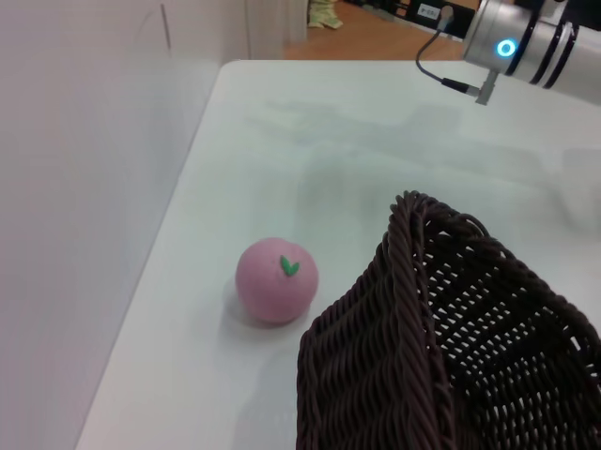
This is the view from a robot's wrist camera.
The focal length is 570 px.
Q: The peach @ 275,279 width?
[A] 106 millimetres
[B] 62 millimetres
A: [B]
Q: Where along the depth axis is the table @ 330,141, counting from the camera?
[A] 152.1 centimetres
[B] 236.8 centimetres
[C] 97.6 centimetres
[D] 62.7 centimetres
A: [D]
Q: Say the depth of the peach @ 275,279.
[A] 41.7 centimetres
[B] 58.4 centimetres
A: [A]
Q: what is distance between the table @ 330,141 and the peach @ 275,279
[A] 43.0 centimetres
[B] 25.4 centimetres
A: [B]
